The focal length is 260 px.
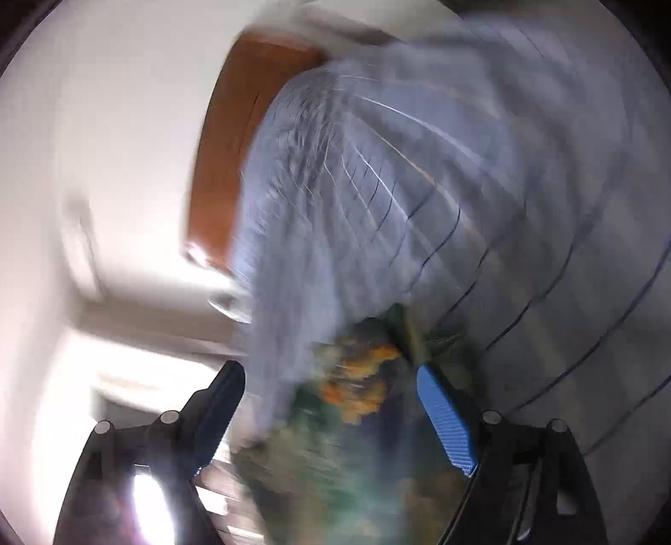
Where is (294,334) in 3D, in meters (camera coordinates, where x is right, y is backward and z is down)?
(-0.086, -0.540, 0.130)

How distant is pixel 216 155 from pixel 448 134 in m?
1.557

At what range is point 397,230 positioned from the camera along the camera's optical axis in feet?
0.876

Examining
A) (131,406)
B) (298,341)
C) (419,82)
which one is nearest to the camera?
(419,82)

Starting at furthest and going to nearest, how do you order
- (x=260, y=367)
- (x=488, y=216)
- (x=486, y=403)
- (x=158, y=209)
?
(x=158, y=209) → (x=260, y=367) → (x=488, y=216) → (x=486, y=403)

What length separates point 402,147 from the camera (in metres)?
0.282

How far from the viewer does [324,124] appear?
72.1 centimetres

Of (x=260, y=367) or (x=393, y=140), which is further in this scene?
(x=260, y=367)

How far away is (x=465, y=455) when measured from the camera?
0.193 feet

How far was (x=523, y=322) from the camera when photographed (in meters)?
0.125

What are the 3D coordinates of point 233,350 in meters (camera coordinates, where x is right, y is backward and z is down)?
(-0.956, -2.256, 0.723)

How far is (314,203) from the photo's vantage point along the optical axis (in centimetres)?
60.2

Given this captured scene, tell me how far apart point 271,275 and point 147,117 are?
147.0cm

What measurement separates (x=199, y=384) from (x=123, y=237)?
65.28 inches

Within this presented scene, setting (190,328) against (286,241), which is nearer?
(286,241)

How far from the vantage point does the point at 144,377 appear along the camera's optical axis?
2140mm

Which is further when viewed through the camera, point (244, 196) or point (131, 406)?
point (131, 406)

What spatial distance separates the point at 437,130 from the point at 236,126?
1.449m

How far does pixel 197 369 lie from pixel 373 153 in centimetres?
250.5

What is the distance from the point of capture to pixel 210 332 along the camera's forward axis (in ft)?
7.436

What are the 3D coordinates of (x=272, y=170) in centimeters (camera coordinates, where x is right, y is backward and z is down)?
(-29.8, -117.1, -49.3)

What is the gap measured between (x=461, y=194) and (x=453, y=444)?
18.3cm

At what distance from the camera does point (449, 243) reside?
0.198 meters
